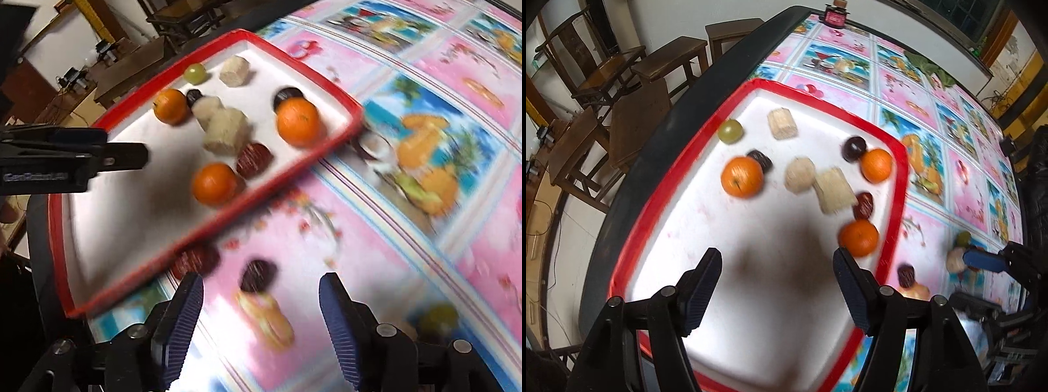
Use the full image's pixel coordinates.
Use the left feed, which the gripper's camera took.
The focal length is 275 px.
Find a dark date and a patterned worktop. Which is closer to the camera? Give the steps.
Dark date: at (258, 276), depth ≈ 17.4 cm
Patterned worktop: at (473, 258), depth ≈ 14.8 cm
Depths: 14.8 < 17.4
Answer: patterned worktop
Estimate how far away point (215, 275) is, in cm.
19.6
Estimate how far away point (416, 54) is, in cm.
23.8
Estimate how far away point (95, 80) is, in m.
1.342
